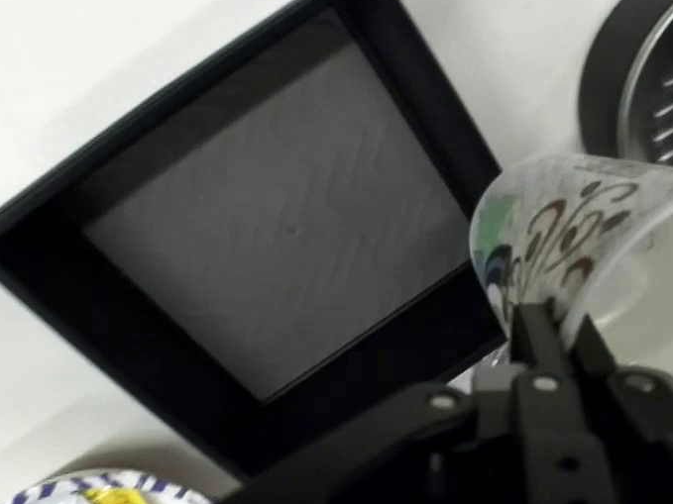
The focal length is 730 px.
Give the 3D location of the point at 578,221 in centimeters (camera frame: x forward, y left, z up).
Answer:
(17.2, -5.9, 0.8)

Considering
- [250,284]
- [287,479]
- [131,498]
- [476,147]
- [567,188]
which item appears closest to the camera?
[287,479]

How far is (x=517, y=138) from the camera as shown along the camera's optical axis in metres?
0.344

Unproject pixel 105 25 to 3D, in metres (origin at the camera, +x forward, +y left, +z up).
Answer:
(0.291, 0.087, 0.086)

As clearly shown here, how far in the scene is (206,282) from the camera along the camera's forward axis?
1.123 ft

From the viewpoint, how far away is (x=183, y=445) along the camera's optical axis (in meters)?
0.386

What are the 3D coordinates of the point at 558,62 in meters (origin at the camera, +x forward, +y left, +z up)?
(0.331, -0.103, 0.088)

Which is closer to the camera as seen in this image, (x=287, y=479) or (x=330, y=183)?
(x=287, y=479)

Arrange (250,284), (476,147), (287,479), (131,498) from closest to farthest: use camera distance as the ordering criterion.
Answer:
(287,479)
(476,147)
(250,284)
(131,498)

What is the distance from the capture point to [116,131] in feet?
0.859

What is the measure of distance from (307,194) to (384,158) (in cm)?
3.8

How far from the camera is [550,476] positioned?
9.1cm

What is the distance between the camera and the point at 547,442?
0.327 feet

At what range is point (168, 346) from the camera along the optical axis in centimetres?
33.3

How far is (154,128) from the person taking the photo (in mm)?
305

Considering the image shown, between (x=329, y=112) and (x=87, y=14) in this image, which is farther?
(x=329, y=112)

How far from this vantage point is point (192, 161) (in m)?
0.317

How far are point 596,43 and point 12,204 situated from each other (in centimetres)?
25.2

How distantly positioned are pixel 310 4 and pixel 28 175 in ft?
0.454

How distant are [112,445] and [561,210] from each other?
0.279 m

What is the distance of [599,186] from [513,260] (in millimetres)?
32

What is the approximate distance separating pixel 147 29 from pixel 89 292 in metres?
0.106
